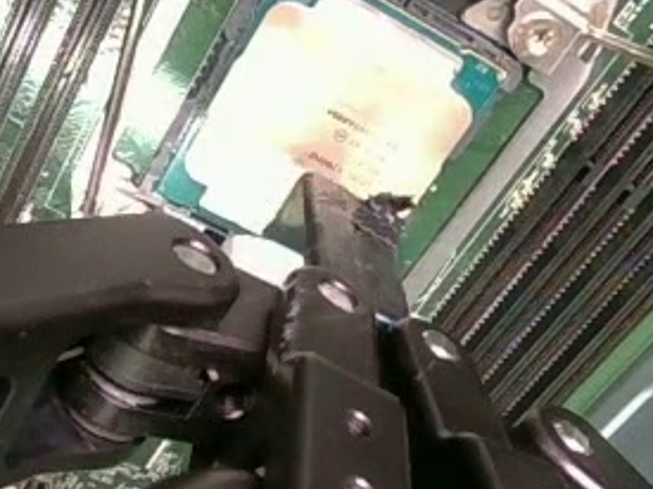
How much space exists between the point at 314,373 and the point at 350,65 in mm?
85

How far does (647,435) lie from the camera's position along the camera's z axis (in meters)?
0.20

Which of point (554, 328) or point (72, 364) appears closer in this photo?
point (72, 364)

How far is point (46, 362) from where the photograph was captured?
0.10 metres

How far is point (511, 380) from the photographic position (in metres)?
0.21

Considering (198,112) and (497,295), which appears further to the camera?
(497,295)

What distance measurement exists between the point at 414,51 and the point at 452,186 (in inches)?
1.27

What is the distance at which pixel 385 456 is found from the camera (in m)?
0.09

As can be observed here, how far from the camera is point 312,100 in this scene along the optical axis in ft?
0.56

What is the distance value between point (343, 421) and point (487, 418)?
1.17 inches

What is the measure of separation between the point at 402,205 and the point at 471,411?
0.07 meters

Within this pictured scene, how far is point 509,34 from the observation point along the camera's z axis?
170mm

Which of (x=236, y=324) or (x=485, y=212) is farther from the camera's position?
(x=485, y=212)

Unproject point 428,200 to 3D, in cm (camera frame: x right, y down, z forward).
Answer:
(2.0, -0.9, 19.0)

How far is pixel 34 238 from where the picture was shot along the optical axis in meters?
0.10

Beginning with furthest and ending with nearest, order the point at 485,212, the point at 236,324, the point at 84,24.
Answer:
the point at 485,212
the point at 84,24
the point at 236,324

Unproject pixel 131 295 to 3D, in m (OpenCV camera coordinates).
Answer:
(-0.021, 0.005, 0.098)

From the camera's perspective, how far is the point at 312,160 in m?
0.18

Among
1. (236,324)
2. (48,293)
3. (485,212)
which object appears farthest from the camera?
(485,212)

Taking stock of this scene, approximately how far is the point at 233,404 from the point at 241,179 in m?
0.07

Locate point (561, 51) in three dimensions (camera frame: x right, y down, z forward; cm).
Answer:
(4.1, -3.4, 17.1)

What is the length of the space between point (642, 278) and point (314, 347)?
117mm

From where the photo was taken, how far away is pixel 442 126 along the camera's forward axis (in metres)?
0.17
